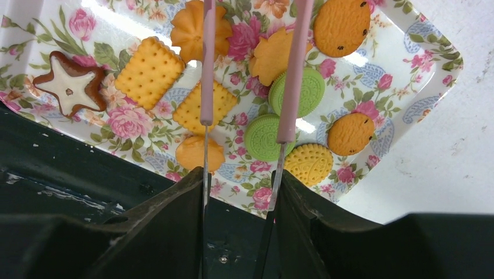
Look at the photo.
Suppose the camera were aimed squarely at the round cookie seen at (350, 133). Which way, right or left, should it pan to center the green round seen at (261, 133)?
Left
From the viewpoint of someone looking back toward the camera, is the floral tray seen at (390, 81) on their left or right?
Left
